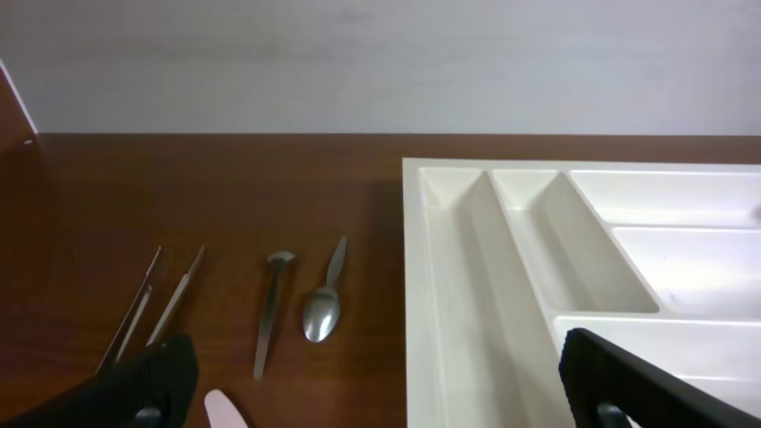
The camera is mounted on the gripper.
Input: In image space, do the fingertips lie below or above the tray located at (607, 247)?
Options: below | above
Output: below
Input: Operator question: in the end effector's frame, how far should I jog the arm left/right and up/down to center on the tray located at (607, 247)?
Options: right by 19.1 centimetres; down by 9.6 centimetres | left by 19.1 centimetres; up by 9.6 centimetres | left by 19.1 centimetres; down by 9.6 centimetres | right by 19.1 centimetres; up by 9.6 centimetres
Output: right by 19.1 centimetres; down by 9.6 centimetres
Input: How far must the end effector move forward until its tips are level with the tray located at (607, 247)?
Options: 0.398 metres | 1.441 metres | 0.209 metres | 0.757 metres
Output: 0.209 metres
